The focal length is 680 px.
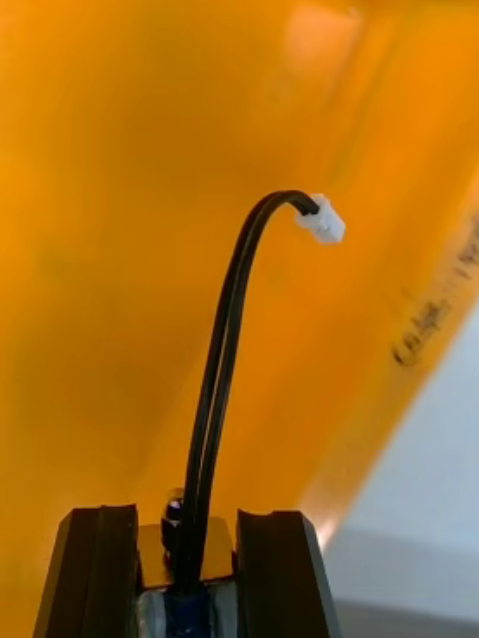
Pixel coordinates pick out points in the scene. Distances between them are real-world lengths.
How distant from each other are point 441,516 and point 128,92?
0.683 ft

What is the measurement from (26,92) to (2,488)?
124 millimetres

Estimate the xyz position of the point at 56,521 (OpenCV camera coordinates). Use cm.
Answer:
(-6.0, 6.5, 22.9)

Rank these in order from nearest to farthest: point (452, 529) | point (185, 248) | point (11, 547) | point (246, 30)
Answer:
point (246, 30)
point (185, 248)
point (11, 547)
point (452, 529)

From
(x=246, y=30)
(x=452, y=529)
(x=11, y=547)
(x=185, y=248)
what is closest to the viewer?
(x=246, y=30)

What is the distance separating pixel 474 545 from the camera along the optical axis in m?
0.30

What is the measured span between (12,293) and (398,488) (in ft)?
0.54

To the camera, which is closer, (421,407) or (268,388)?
(268,388)

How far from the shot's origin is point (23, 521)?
0.23 metres

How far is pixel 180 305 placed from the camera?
20.6 cm

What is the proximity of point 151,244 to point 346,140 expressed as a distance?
0.06m

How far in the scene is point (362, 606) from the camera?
29.7 cm

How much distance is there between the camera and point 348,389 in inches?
6.14

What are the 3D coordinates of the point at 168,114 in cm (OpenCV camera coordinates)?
(-1.9, -5.5, 17.8)

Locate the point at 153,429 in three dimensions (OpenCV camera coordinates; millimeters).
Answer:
(-28, 35, 224)

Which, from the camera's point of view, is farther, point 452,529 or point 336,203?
point 452,529

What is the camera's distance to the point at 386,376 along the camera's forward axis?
0.15 metres

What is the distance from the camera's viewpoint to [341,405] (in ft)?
0.51

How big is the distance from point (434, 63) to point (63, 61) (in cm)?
9.1

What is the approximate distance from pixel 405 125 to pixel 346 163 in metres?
0.02

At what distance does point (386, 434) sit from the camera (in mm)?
160

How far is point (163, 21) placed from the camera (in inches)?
6.52
